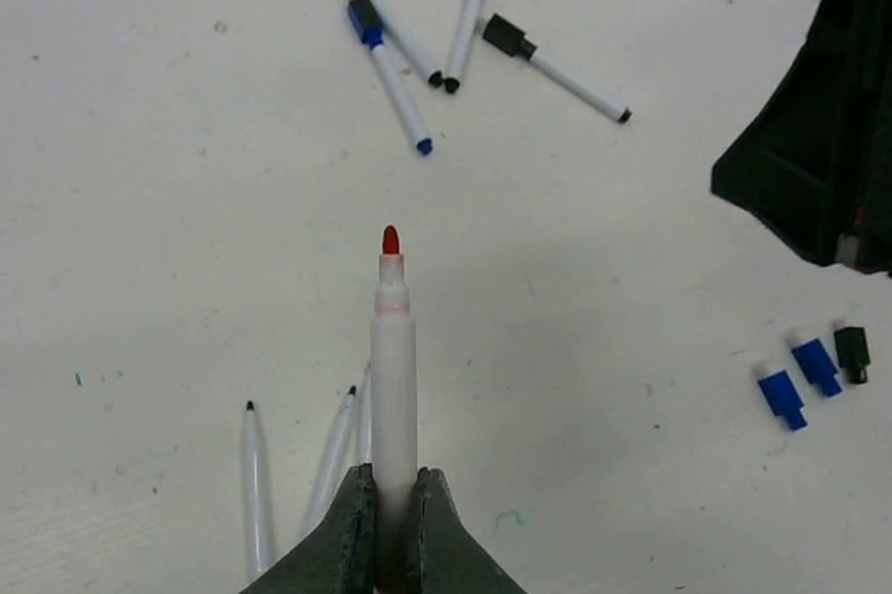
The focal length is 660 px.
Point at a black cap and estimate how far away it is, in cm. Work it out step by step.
Pixel: (502, 32)
Endpoints: (487, 24), (532, 53)
Apparent size = √((532 - 487)² + (53 - 24)²) = 54 px
Actual size ≈ 3.2 cm
Distance from the camera = focal length · actual size / apparent size = 660 · 3.2 / 54 = 39.1 cm
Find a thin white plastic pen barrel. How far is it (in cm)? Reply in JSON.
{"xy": [334, 452], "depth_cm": 31.2}
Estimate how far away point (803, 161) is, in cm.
20.8
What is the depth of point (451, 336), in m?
0.343
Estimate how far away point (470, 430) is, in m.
0.331
